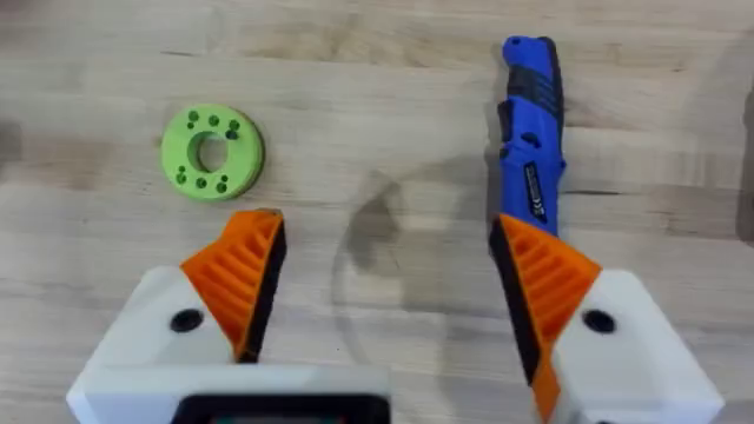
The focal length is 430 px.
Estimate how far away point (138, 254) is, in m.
0.41
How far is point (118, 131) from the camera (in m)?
0.41
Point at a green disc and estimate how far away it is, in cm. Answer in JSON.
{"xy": [205, 121], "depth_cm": 38.6}
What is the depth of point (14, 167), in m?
0.42
